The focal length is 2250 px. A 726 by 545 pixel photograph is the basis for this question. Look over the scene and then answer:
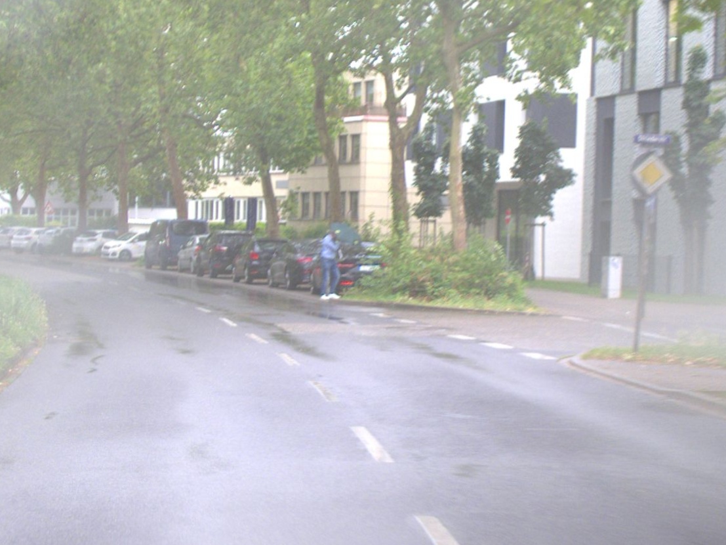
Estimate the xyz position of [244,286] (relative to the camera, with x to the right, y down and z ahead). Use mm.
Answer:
(-4009, 463, 75692)

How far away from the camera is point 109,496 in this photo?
1308 cm

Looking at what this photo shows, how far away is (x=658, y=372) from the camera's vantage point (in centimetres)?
2519

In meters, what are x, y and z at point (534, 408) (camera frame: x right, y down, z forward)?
(1.52, 1.19, 19.93)

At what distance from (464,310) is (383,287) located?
9140 millimetres

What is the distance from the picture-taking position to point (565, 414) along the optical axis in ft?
63.1

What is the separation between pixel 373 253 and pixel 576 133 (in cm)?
1936

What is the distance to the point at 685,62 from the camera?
72.9 m

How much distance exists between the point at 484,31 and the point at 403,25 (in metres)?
6.18

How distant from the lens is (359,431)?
1761 centimetres

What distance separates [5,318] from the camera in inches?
1151

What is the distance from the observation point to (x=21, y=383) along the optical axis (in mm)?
23481

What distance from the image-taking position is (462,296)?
48350 millimetres

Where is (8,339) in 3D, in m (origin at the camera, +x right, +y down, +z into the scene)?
(-3.95, 0.74, 24.90)

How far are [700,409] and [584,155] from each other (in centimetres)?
5325

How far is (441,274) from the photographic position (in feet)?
165

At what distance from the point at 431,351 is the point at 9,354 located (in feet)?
21.5
